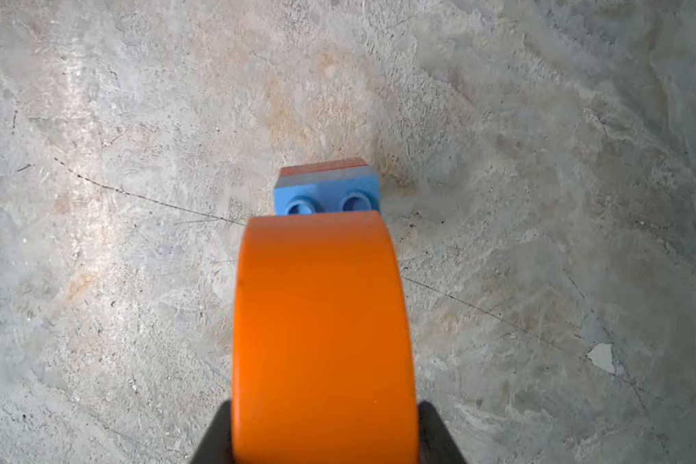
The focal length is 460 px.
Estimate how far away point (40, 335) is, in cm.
25.4
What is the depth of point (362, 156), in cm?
25.6
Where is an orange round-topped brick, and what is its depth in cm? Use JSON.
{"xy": [322, 346], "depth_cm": 8.1}
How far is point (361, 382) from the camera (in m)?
0.080
